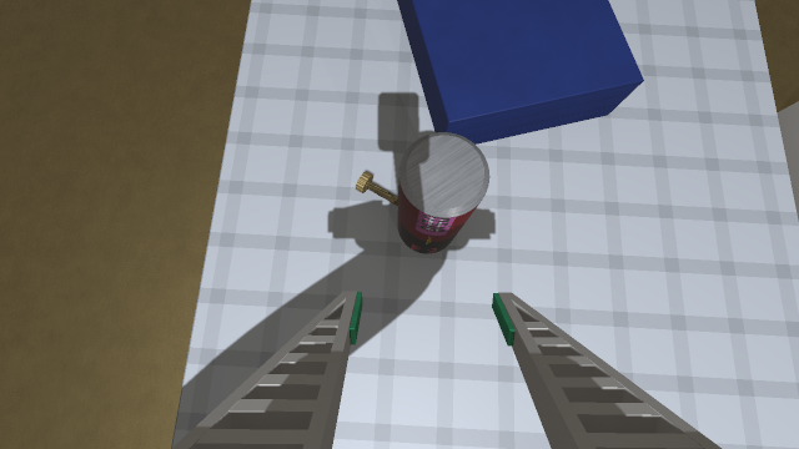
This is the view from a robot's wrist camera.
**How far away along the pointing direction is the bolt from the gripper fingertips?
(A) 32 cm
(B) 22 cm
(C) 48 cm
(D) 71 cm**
(B) 22 cm

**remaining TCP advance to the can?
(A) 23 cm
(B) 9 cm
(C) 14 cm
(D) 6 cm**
(B) 9 cm

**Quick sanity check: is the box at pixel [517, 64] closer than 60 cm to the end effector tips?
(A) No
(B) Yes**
(B) Yes

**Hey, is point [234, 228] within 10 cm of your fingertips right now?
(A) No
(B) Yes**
(A) No

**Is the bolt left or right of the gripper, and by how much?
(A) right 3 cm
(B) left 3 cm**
(B) left 3 cm

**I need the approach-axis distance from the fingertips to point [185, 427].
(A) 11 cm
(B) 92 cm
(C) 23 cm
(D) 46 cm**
(A) 11 cm

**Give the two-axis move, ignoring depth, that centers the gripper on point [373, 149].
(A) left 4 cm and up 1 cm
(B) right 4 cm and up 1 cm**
(A) left 4 cm and up 1 cm

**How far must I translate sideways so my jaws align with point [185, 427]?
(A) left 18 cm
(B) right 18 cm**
(A) left 18 cm

